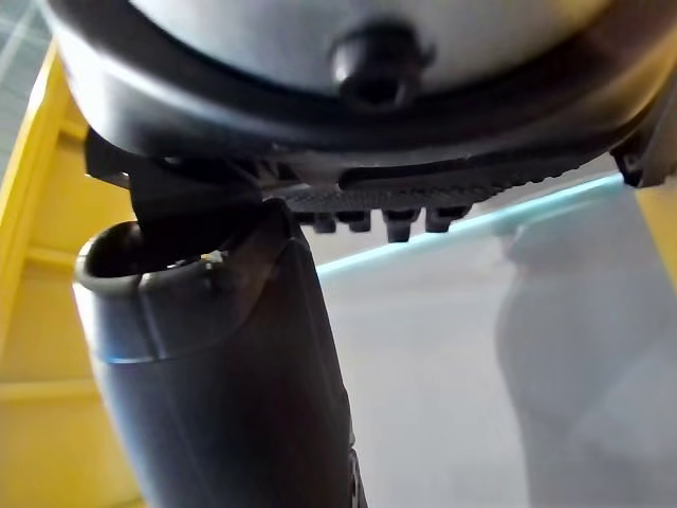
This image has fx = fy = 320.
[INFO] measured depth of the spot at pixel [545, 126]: 6.0 cm
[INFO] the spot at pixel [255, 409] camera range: 6.1 cm
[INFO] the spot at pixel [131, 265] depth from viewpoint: 6.7 cm
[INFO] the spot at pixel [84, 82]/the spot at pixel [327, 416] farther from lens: the spot at pixel [327, 416]
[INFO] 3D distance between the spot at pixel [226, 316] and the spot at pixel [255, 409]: 1.9 cm
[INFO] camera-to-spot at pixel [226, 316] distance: 5.9 cm
